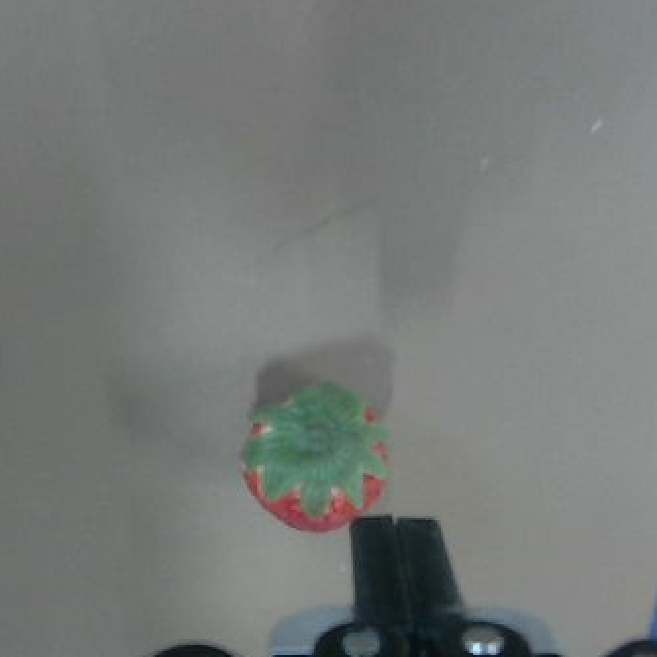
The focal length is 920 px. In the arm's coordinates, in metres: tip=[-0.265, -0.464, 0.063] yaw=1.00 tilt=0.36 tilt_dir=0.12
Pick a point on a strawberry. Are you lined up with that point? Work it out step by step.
Strawberry: pixel (316, 461)
Where the gripper would land: (331, 420)
Offset right in the picture ≈ -0.005 m
Offset up in the picture ≈ -0.007 m
Picture right, in the arm's axes = (cos(yaw), sin(yaw)) = (cos(1.00), sin(1.00)) = (0.540, 0.841)
Picture up, in the arm's axes = (-sin(yaw), cos(yaw)) = (-0.841, 0.540)
Move = offset right * picture right + offset up * picture up = -0.005 * (0.540, 0.841) + (-0.007) * (-0.841, 0.540) = (0.003, -0.008) m
New position = tip + move = (-0.265, -0.464) + (0.003, -0.008) = (-0.262, -0.472) m
Distance to move = sqrt(0.003^2 + (-0.008)^2) = 0.009 m
Lined up (within 0.02 m)? 0.009 < 0.02, so yes
